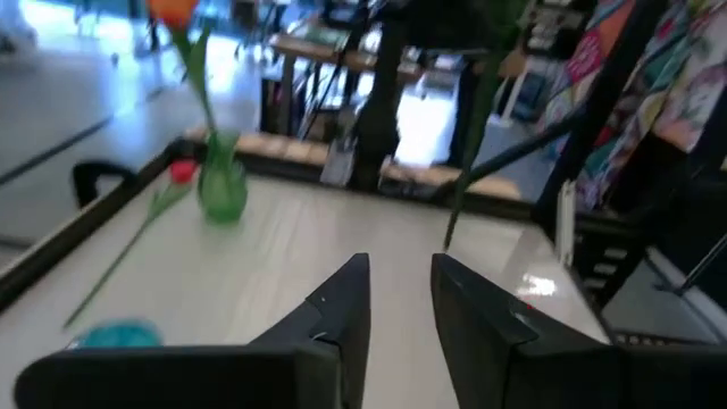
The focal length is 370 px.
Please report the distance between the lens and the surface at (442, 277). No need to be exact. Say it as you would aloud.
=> Nine centimetres
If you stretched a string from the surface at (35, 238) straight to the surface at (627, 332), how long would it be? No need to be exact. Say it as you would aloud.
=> Two hundred seventy-three centimetres
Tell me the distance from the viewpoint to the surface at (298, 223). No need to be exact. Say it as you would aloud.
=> Sixty centimetres
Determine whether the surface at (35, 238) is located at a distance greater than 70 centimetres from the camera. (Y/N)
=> Y
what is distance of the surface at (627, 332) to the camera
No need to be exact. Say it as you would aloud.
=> One hundred seventy-seven centimetres
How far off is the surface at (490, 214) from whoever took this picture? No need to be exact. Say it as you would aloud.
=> Seventy-three centimetres
